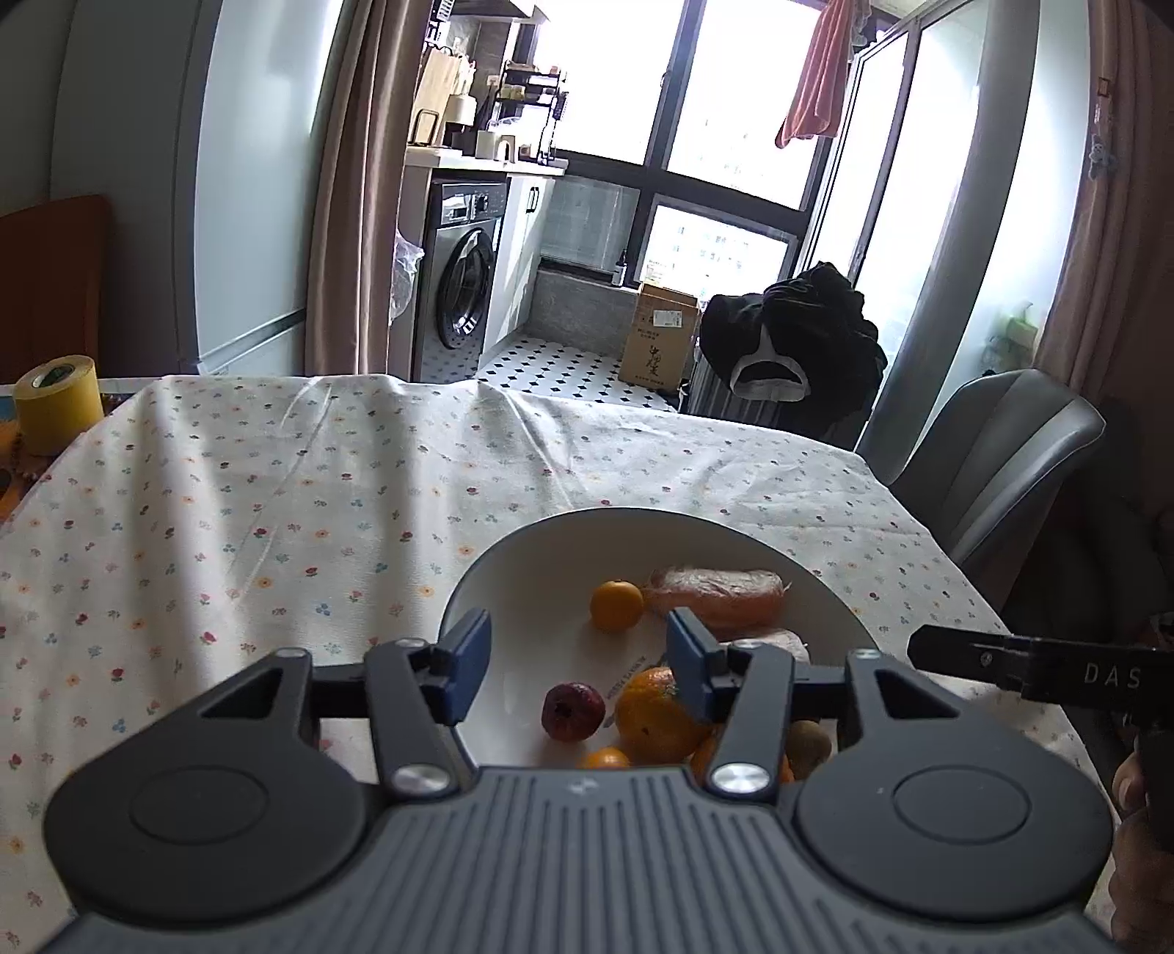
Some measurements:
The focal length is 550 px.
I need the width of the small orange seen at (x=617, y=601). Answer in a sentence. That'd be about 26 millimeters.
In the actual world, the small orange seen at (x=617, y=601) is how far from the white plate seen at (x=536, y=577)? Tell me briefly. Around 40 millimeters, point to point.
